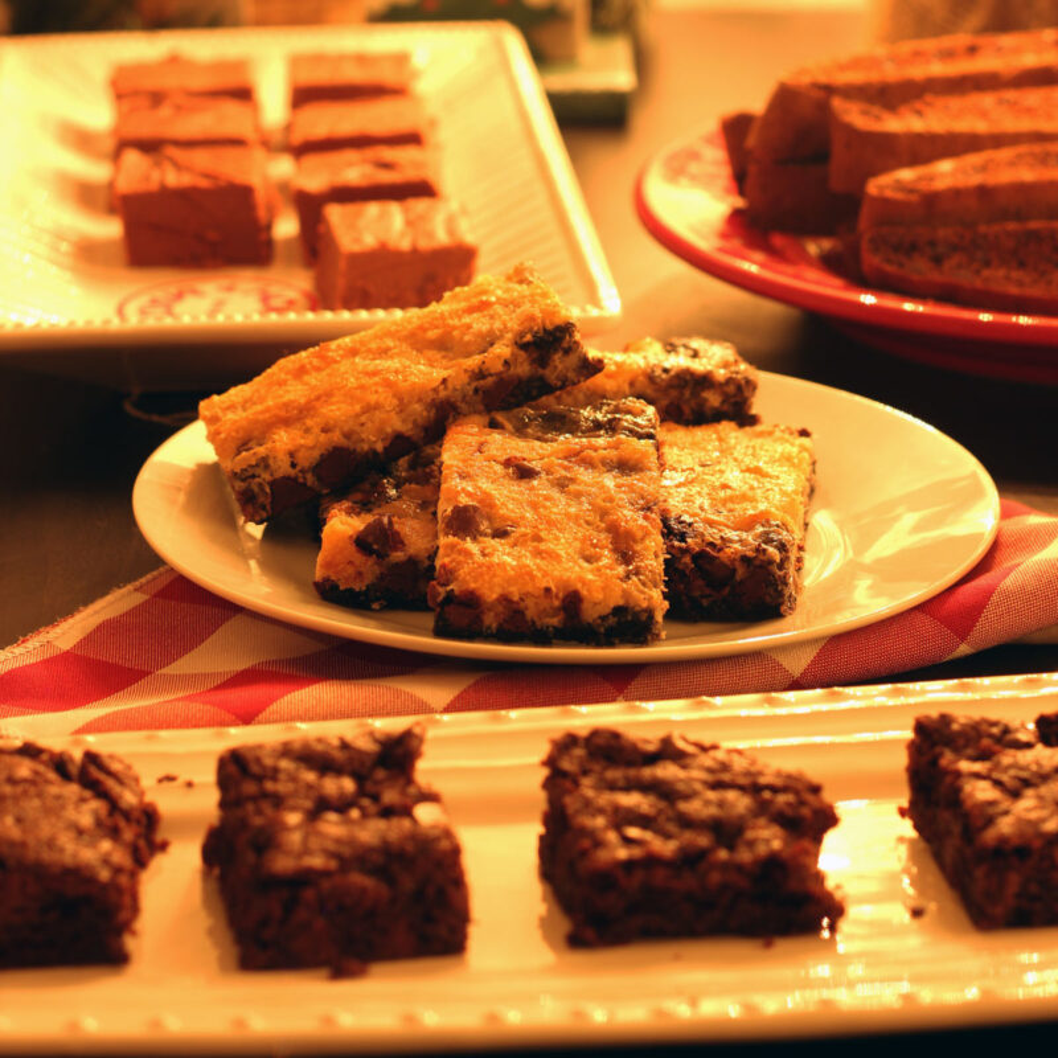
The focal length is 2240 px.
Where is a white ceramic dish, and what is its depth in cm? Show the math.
Location: (853, 538)
Endpoints: (165, 558), (992, 519)
Span in pixels = sqrt((992 - 165)^2 + (558 - 519)^2) = 828 px
Physical span: about 19.3 cm
Depth = focal length * physical span / span in pixels = 2240 * 19.3 / 828 = 52.2 cm
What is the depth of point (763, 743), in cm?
44.1
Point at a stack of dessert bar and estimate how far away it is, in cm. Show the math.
Location: (528, 472)
Endpoints: (205, 419), (803, 515)
Span in pixels = sqrt((803 - 205)^2 + (515 - 419)^2) = 606 px
Physical span: about 13.8 cm
Depth = focal length * physical span / span in pixels = 2240 * 13.8 / 606 = 51.0 cm
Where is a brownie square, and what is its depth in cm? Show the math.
Location: (680, 841)
Endpoints: (545, 815), (841, 902)
Span in pixels = sqrt((841 - 545)^2 + (902 - 815)^2) = 309 px
Physical span: about 5.6 cm
Depth = focal length * physical span / span in pixels = 2240 * 5.6 / 309 = 40.6 cm
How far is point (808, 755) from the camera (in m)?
0.440
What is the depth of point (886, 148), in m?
0.673
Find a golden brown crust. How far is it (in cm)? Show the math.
Location: (390, 389)
Endpoints: (220, 464), (569, 314)
Span in pixels = sqrt((569 - 220)^2 + (464 - 314)^2) = 380 px
Physical span: about 8.8 cm
Depth = focal length * physical span / span in pixels = 2240 * 8.8 / 380 = 51.9 cm
